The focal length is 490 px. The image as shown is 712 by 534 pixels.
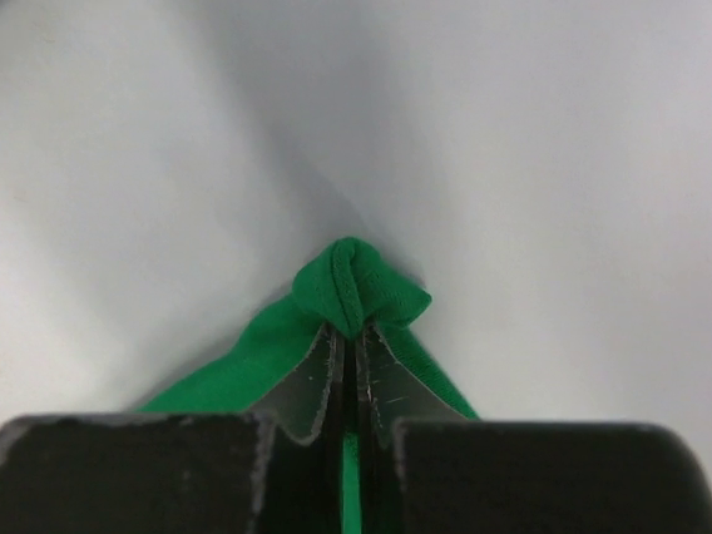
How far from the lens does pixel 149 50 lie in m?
0.14

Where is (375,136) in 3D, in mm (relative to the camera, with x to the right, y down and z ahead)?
(5, -36, 134)

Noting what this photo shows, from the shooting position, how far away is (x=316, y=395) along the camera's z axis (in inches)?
3.46

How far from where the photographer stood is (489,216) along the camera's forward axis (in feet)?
0.44

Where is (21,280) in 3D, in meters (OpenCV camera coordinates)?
(-0.122, 0.005, 0.176)

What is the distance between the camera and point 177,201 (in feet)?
0.50

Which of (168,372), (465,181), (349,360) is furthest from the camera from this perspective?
(168,372)

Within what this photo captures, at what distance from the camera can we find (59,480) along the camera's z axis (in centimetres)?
3.2

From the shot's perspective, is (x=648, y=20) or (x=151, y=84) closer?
(x=648, y=20)

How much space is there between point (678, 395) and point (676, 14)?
10.2 centimetres

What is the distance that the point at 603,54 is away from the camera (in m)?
0.12

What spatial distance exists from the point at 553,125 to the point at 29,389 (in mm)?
212

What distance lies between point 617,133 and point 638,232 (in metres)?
0.03

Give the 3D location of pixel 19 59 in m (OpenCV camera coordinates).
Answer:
(-0.102, -0.063, 0.148)

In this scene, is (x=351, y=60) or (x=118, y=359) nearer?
(x=351, y=60)

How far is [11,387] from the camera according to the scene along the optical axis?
196 millimetres

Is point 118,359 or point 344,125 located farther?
point 118,359

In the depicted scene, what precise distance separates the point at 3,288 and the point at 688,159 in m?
0.22

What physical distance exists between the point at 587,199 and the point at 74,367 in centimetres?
18.7

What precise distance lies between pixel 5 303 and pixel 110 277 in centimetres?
5.0

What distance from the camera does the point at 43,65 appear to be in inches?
5.78

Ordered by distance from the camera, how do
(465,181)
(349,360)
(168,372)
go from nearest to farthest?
(349,360), (465,181), (168,372)

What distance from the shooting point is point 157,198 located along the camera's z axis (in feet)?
0.51
